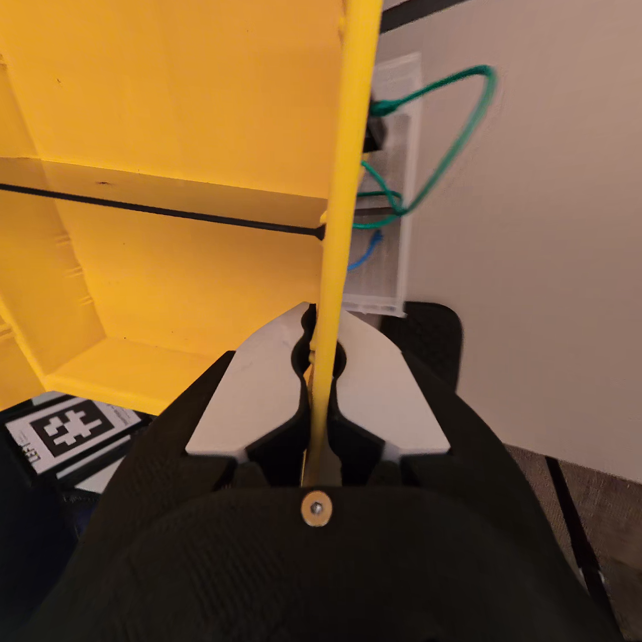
the point at <157, 27> observed depth (cm)	12.2
distance from camera to the point at <19, 433> (cm)	75.6
farther one between the point at <459, 433> and the point at <604, 463>	point at <604, 463>
range to the point at <452, 98> (cm)	34.6
farther item, the point at <401, 138> vs the point at <290, 234>	point at <401, 138>
3D dist the point at <459, 433> to the point at <401, 138> (cm)	44.0
line length the point at <604, 463> to the point at <452, 98> (cm)	52.3
